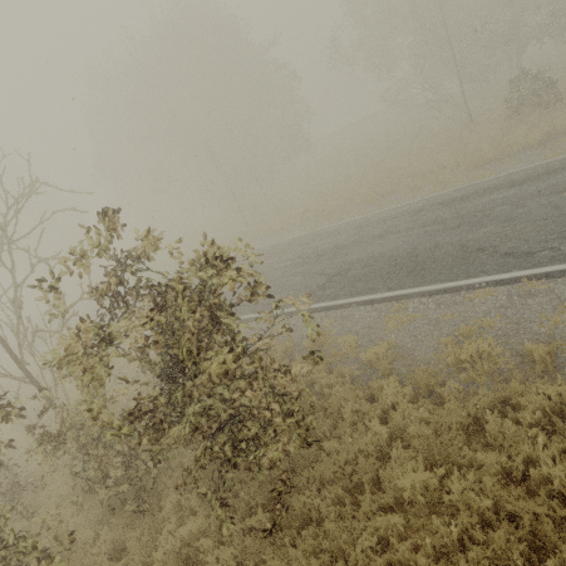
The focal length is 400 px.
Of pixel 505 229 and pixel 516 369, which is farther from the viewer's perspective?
pixel 505 229

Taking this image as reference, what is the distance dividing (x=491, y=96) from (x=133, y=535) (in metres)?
30.6

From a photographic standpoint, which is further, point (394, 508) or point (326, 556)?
point (394, 508)

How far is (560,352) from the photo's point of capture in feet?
24.2

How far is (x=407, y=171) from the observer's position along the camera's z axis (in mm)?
20821

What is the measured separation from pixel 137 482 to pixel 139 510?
1.15m

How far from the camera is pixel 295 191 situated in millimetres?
30587

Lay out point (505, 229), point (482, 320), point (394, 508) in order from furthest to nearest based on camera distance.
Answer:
point (505, 229) > point (482, 320) > point (394, 508)

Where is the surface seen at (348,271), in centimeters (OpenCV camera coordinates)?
(211, -37, 1363)

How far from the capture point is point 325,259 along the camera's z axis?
50.7 ft

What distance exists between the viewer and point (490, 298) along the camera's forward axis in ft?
31.4

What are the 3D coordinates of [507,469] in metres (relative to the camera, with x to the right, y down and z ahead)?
(3.19, 2.69, 6.05)

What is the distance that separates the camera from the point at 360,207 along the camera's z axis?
2024 cm

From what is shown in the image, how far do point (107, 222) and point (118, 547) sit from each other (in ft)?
22.5

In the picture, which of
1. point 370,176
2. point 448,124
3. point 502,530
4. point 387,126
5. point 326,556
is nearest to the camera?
point 502,530

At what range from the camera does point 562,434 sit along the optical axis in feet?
20.3

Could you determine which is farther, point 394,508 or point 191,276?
point 394,508

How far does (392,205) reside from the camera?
18417 mm
